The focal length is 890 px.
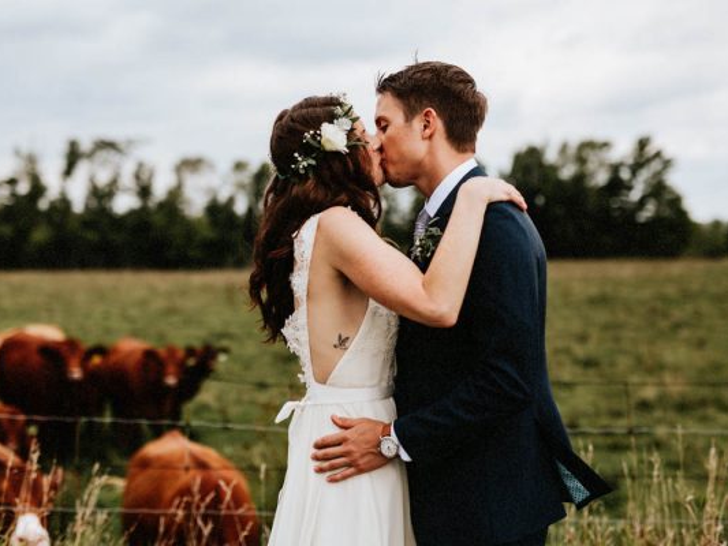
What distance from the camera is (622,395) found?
13038mm

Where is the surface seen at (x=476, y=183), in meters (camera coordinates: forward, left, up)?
(2.60, -0.33, 0.26)

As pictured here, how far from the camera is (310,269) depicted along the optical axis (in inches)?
108

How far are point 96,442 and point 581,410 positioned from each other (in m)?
6.46

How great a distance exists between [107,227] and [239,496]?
4169 cm

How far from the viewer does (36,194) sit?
158 ft

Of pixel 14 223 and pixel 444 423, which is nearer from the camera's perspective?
pixel 444 423

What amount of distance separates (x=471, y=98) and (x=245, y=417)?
9219 millimetres

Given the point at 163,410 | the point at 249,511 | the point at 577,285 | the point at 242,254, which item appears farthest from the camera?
the point at 242,254

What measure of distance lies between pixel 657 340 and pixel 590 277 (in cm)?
970

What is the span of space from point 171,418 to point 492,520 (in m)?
8.88

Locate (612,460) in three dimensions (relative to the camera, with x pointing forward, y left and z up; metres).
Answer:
(9.48, -2.68, -2.02)

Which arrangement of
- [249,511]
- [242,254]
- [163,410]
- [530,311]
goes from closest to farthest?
[530,311]
[249,511]
[163,410]
[242,254]

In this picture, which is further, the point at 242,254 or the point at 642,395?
the point at 242,254

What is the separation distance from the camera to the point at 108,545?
4.57 m

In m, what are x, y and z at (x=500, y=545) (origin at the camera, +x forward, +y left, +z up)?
(2.53, -0.39, -0.78)

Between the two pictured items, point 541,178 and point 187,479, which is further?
point 541,178

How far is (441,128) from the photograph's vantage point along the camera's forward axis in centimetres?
282

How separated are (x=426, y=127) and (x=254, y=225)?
965 millimetres

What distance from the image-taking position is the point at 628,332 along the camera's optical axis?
61.3 feet

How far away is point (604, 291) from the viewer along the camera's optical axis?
79.2 feet

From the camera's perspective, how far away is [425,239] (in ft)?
8.82

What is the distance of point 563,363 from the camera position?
51.0 ft
